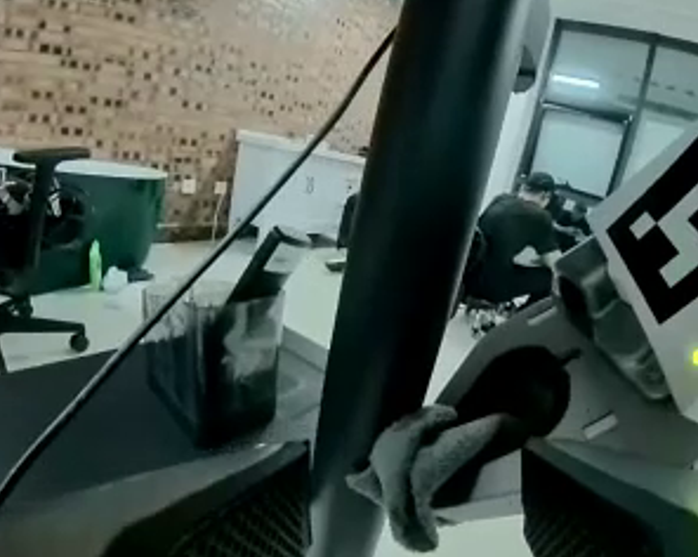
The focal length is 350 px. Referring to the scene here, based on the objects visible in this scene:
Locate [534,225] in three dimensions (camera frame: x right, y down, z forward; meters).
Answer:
(0.968, -0.285, 1.694)

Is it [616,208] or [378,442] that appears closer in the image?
[616,208]

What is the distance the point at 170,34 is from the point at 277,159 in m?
1.109

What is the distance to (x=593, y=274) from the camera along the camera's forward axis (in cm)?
10.9

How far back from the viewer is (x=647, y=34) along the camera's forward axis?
7.147 ft

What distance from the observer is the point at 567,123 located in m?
2.878

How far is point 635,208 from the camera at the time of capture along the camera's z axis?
9.1cm

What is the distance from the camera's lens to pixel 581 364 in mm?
115

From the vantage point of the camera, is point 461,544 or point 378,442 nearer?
point 378,442

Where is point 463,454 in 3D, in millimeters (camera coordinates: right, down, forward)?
(43, 70, 127)

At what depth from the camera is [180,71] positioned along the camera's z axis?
2.050 metres

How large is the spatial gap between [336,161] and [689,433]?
301.8 cm

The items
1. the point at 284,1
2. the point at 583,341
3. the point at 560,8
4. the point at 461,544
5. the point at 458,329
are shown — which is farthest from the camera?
the point at 560,8

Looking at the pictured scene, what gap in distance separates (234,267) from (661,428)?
89.32 inches

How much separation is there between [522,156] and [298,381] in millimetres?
3535

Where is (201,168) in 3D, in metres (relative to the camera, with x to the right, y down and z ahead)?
(-1.040, -0.753, 2.408)

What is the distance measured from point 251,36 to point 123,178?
141.2 cm

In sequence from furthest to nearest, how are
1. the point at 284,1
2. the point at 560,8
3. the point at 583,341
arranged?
the point at 560,8 > the point at 284,1 > the point at 583,341

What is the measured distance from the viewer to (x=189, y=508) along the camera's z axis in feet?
0.189

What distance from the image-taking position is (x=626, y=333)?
0.316 ft

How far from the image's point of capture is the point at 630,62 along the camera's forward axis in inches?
92.98

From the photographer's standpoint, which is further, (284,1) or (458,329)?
(284,1)

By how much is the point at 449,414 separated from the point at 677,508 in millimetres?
104
